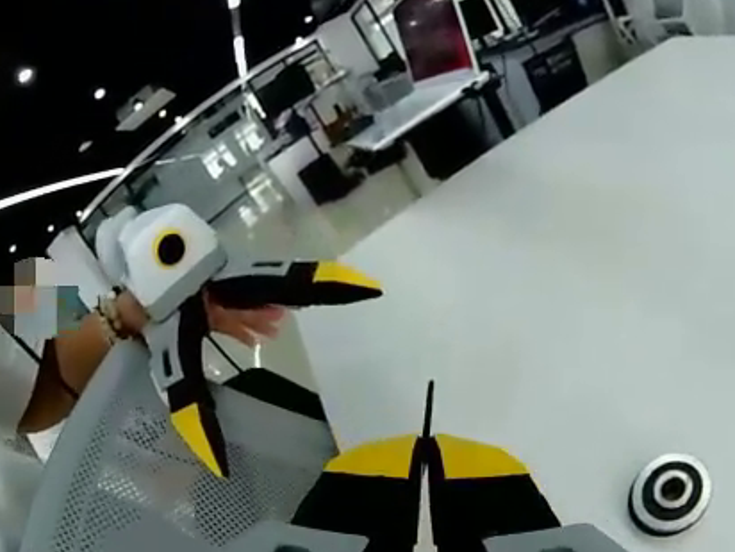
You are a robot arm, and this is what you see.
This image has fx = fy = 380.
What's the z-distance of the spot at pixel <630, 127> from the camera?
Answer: about 401 mm
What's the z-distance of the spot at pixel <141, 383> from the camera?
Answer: about 234 mm
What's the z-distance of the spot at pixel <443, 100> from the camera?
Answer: about 599 mm
